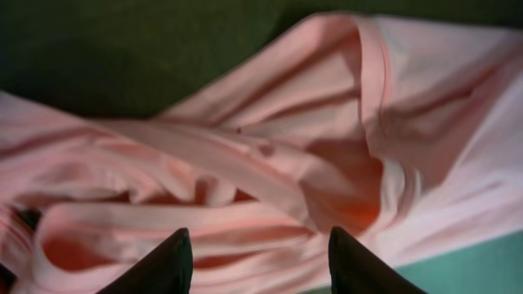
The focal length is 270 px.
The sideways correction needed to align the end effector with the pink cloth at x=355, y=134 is 6.8 cm to the right.
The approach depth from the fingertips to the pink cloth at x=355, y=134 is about 10.7 cm.
